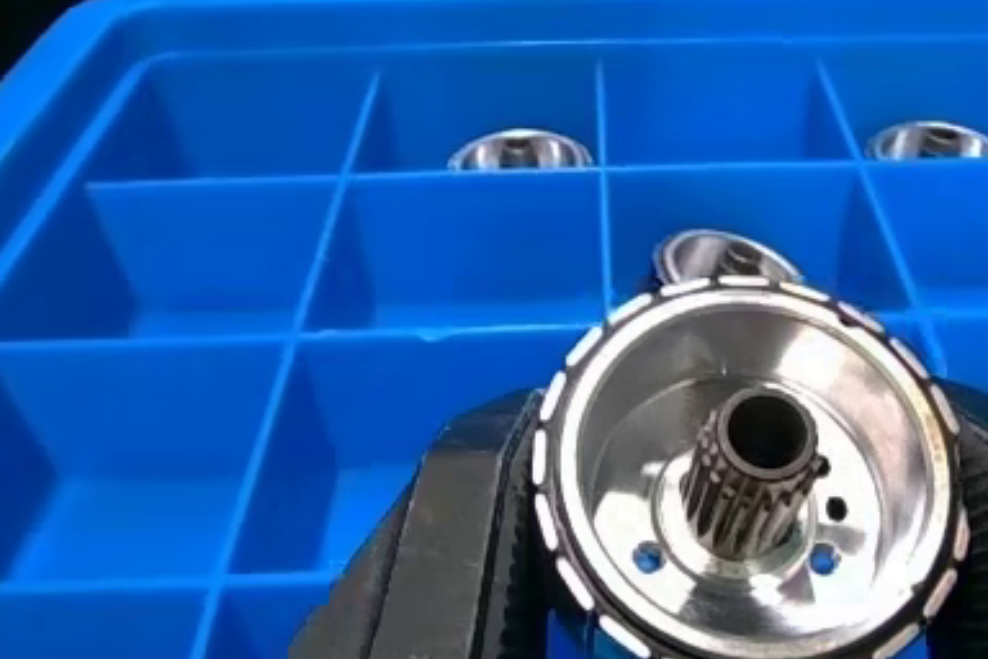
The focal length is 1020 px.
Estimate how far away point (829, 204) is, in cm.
19.8
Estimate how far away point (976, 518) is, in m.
0.08
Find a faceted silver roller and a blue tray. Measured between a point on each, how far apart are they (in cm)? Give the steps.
Faceted silver roller: pixel (747, 482), depth ~ 7.7 cm
Blue tray: pixel (129, 374), depth ~ 16.3 cm
Difference in the image plane ~ 8.8 cm
Depth difference = 16.3 - 7.7 = 8.6 cm
Straight-line distance = sqrt(difference in the image plane**2 + depth difference**2) = sqrt(8.8**2 + 8.6**2) = 12.3 cm
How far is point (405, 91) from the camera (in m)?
0.22
